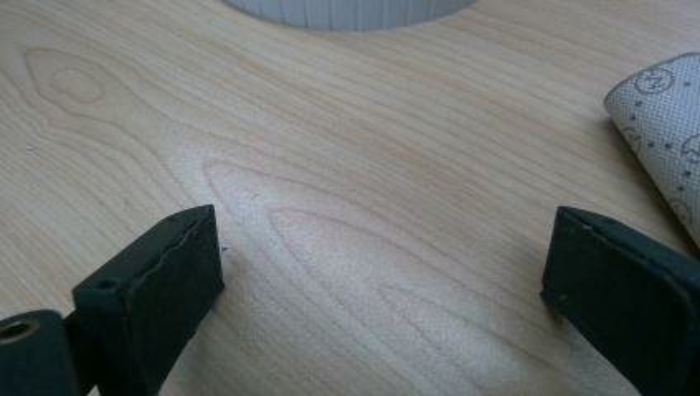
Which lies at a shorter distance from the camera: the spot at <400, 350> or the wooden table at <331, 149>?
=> The nearer one is the spot at <400, 350>.
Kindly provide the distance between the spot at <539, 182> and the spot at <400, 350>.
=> It comes to 6.6 cm.
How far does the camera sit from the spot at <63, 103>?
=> 12.8 cm or so.
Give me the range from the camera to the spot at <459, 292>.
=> I'd estimate 9.5 cm.
